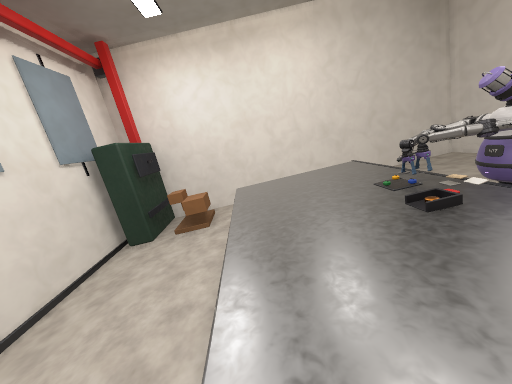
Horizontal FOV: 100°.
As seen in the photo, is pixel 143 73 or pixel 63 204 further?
pixel 143 73

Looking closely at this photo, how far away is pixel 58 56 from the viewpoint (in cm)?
385.5

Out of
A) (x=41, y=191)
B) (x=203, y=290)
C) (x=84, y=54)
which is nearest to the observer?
(x=203, y=290)

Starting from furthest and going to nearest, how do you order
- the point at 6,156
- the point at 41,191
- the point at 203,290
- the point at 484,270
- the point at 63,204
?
1. the point at 63,204
2. the point at 41,191
3. the point at 6,156
4. the point at 203,290
5. the point at 484,270

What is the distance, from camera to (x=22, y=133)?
9.521 feet

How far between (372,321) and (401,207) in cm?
90.0

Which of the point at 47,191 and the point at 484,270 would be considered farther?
the point at 47,191

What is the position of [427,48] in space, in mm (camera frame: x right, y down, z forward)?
(3954, -3309, 4992)

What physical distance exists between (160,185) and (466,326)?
536.9 cm

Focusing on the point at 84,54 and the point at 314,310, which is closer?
the point at 314,310

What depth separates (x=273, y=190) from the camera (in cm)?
243.6

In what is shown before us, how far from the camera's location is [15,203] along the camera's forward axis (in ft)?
8.595

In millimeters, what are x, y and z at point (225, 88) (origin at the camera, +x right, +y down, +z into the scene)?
(-699, -2371, 4960)

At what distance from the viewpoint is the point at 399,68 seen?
5057 mm

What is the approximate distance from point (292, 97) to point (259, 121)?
944mm

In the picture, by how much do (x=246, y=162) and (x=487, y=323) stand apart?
4.988 metres

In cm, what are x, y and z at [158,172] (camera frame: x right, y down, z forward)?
(-233.0, -46.6, 517.5)

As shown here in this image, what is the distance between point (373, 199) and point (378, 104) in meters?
4.775

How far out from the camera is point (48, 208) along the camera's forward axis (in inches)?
118.62

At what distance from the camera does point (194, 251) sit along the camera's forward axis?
3384mm

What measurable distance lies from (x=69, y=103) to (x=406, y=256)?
17.003ft

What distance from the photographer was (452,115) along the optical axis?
533.0cm

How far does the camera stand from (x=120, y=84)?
14.755 feet
